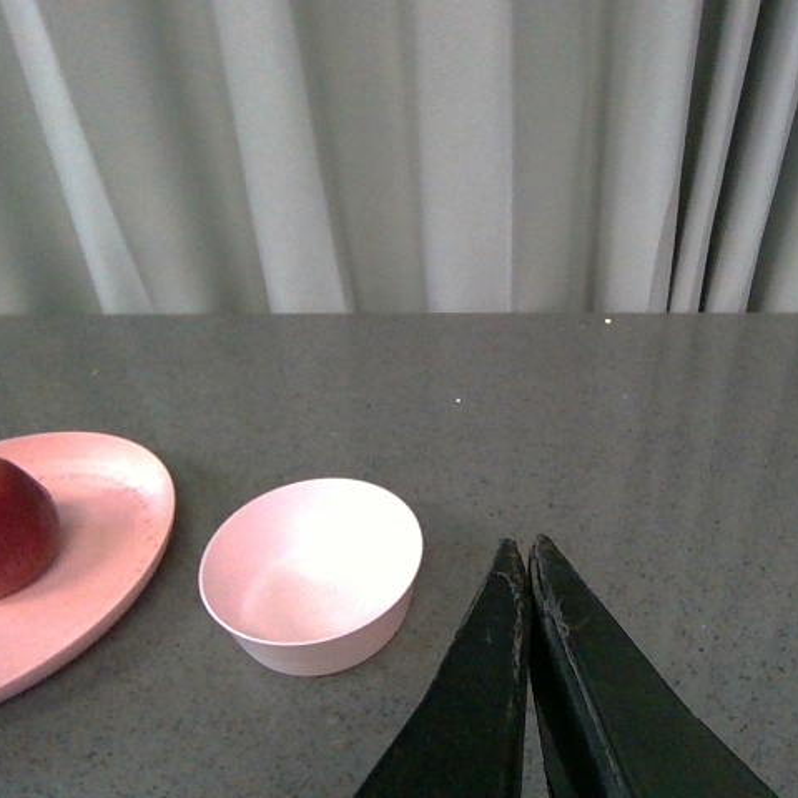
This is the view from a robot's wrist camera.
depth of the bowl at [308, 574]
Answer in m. 0.403 m.
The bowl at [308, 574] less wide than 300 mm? Yes.
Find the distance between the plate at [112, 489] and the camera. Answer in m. 0.470 m.
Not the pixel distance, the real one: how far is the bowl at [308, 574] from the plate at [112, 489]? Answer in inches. 7.0 in.
